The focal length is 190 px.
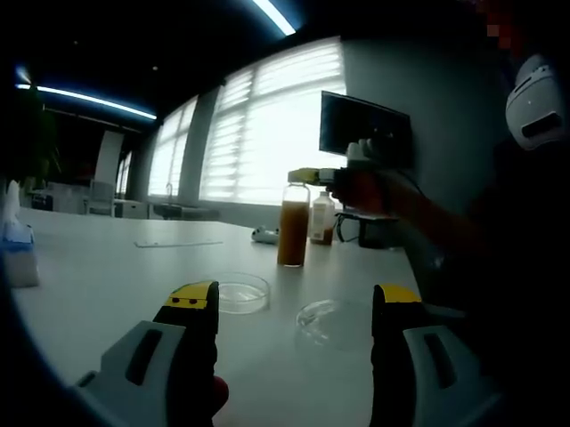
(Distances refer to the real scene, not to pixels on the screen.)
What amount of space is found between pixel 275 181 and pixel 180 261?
135.2cm

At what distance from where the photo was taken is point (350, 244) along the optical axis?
2.622 ft

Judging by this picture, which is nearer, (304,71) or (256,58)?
(304,71)

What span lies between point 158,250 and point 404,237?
1254 mm

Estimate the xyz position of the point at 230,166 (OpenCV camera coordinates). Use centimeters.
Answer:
(-66.5, -44.4, 197.6)

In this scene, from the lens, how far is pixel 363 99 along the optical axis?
1.25 metres

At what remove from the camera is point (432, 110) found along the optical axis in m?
0.96

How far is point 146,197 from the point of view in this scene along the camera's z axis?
3367mm

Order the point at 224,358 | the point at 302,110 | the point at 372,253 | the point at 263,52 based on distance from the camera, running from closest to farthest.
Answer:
the point at 224,358 < the point at 372,253 < the point at 302,110 < the point at 263,52

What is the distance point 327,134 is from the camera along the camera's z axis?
0.91 meters

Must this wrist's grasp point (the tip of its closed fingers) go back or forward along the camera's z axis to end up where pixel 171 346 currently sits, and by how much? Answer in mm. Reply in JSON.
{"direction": "back", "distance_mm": 80}

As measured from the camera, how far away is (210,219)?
2.00 metres

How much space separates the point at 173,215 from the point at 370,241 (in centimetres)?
186.6

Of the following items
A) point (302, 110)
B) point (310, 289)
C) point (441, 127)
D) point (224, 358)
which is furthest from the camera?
point (302, 110)

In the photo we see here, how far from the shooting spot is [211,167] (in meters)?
2.15

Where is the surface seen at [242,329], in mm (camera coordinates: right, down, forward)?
(-54, 138, 175)

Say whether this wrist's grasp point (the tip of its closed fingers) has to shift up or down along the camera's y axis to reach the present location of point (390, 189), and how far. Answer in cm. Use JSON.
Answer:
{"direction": "up", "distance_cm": 8.5}

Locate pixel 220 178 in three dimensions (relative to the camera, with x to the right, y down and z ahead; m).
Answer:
(-0.803, -0.329, 2.043)

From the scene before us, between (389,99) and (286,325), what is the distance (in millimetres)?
1559

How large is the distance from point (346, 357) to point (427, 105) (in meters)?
1.57

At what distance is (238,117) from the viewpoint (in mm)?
1994

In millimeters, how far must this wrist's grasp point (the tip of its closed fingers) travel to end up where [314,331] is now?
115

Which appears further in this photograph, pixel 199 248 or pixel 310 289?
pixel 199 248

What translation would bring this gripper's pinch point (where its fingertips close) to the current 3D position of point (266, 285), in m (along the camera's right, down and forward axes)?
(-0.039, 0.084, 0.181)

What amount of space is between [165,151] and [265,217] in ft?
9.53

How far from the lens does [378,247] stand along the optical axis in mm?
731

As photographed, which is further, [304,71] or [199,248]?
[304,71]
